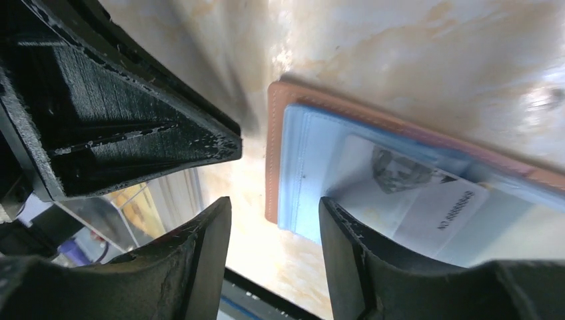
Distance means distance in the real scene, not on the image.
how far away is point (304,82) from point (336,127)
Answer: 2.4 cm
Checking: how far is point (36,89) from my camera right now?
Answer: 10.0 cm
Would point (109,32) be farther from the viewpoint than point (194,299)? Yes or no?
Answer: Yes
How far is point (336,127) from where the picture was taken?
Answer: 11.9 cm
Tell which is farther away: point (364,253) or point (0,179).
Answer: Point (0,179)
How far does point (304,82) lie from the point of view of this shot?
Answer: 12.3 cm
What distance separates point (364,253) from point (36,89)?
Answer: 12.2 cm
